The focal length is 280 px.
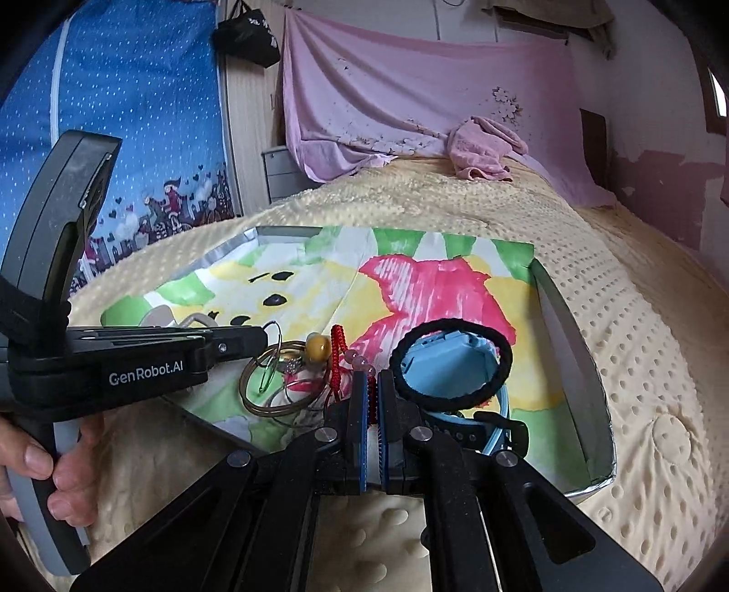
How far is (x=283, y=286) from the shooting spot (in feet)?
0.882

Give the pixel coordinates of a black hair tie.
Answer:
(499,360)

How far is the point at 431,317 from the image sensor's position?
228 mm

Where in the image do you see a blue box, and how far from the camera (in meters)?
[451, 364], 0.128 meters

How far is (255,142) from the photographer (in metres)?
1.169

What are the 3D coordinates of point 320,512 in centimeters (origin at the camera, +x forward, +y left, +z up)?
(10.0, 2.1, -9.3)

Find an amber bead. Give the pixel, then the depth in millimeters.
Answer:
(318, 349), 167 millimeters

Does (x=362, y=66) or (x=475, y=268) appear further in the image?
(x=362, y=66)

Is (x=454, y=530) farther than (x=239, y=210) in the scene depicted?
No

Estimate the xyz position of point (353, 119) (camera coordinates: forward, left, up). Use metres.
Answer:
(1.158, 0.064, 0.922)

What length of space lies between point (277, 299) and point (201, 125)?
3.409 feet

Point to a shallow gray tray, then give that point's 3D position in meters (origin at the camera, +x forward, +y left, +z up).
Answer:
[574, 328], at (0.162, -0.151, -0.016)

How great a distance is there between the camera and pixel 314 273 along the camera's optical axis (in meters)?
0.288

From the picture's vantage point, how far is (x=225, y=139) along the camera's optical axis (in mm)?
973

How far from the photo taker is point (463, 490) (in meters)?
0.053

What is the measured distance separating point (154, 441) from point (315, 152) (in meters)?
1.325

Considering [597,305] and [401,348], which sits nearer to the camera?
[401,348]

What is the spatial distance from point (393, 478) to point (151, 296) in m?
0.258

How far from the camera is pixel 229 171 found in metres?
1.074

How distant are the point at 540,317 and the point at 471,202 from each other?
1.448 ft

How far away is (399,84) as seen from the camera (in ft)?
3.732
